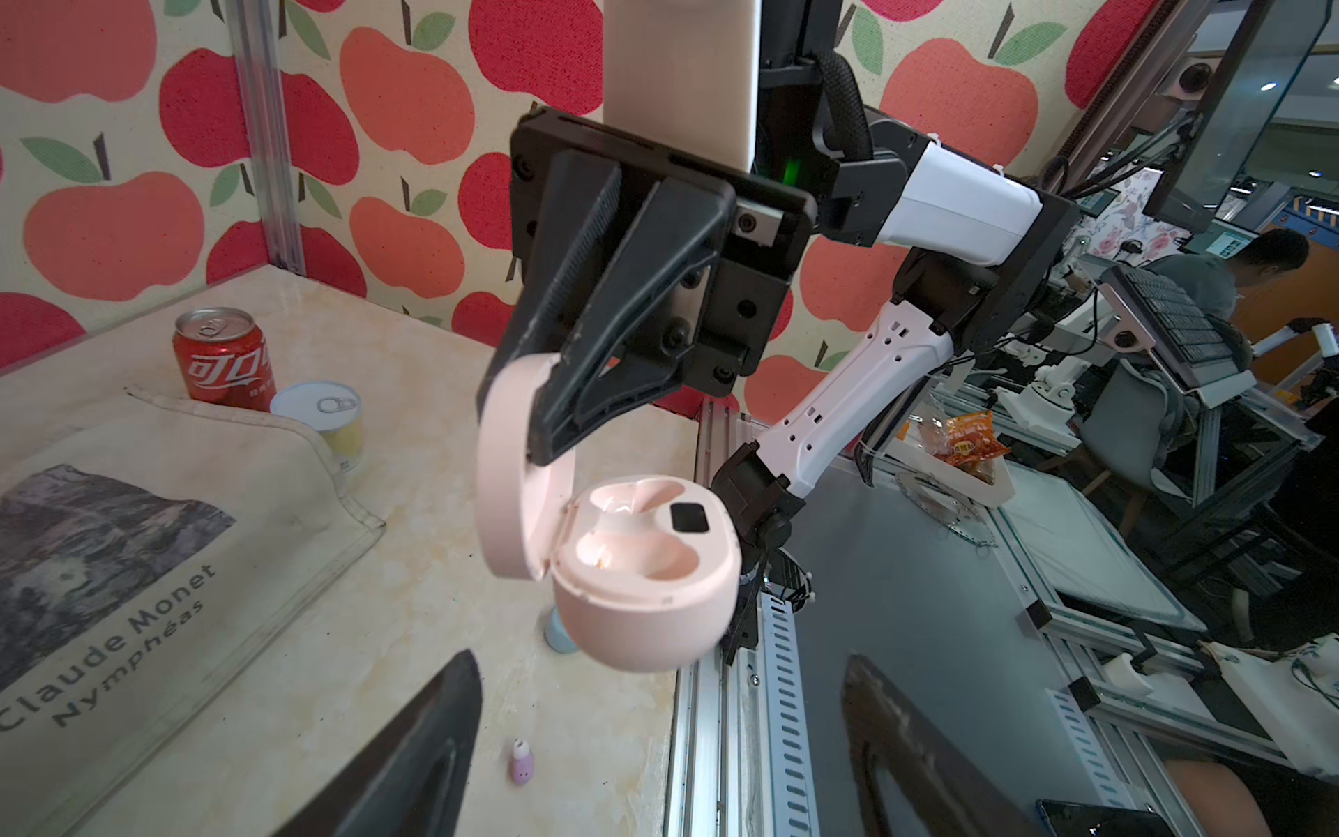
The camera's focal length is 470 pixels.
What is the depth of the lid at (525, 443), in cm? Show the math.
True size ≈ 4.2 cm
Endpoints: (524, 579), (527, 355)
Size in the image = √((527 - 524)² + (579 - 355)²) = 224 px
Distance from the camera = focal length · true size / size in the image = 470 · 4.2 / 224 = 8.8 cm
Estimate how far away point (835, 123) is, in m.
0.191
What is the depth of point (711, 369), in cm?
16.0
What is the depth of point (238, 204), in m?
0.691
